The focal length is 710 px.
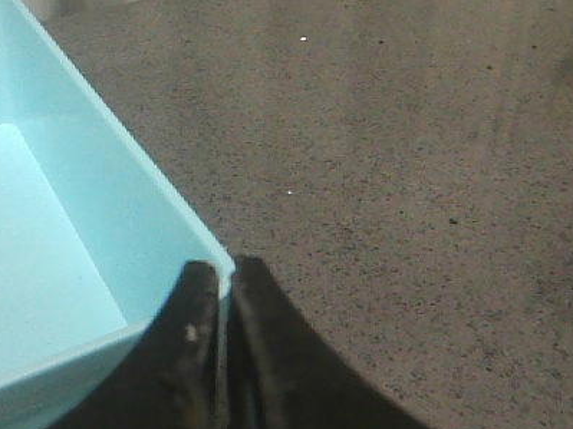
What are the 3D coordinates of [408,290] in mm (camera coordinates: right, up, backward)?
(59, -37, -361)

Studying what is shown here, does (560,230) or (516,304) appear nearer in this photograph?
(516,304)

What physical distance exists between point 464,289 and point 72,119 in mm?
206

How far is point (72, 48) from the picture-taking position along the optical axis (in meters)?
0.560

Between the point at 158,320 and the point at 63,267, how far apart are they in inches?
10.75

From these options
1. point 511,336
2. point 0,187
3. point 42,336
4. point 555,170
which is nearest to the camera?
point 42,336

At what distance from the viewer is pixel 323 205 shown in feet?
1.347

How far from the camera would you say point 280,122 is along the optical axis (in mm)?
480

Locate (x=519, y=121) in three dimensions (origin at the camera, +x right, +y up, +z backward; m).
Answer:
(0.157, 0.064, -0.497)

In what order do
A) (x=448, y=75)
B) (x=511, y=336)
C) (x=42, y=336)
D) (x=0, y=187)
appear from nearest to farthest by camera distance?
(x=42, y=336) < (x=511, y=336) < (x=0, y=187) < (x=448, y=75)

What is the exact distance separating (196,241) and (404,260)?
0.196 metres

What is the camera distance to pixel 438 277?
0.370 meters

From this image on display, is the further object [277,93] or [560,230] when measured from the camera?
[277,93]

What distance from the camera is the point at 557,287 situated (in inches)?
14.53

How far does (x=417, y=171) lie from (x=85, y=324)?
22.3 cm

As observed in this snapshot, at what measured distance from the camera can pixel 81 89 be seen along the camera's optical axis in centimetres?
27.7

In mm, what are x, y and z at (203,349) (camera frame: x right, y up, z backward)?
(-10, -16, -85)

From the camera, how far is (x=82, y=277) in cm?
34.2

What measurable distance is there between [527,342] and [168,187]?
0.649 ft

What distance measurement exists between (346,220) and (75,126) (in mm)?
165

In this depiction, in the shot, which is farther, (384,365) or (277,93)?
(277,93)

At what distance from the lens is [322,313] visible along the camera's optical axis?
0.346m

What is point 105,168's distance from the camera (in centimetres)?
27.5
